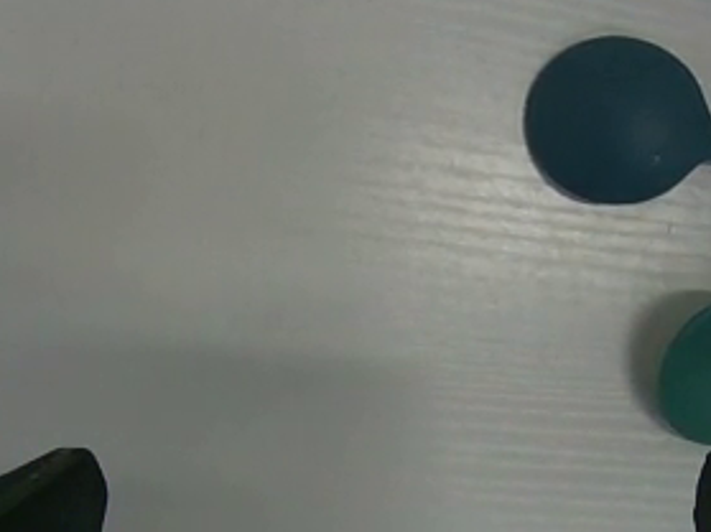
[request] Where along the depth axis is the surface at (324, 126), counting from the camera? Report lengths in cm.
[reply] 24.7
[request] Can you estimate how far the surface at (510, 120) is from the surface at (64, 342)? Report lengths in cm.
[reply] 12.1
[request] Between the surface at (584, 77) and the surface at (324, 126), what's the distance? Report lengths in cm.
[reply] 6.5
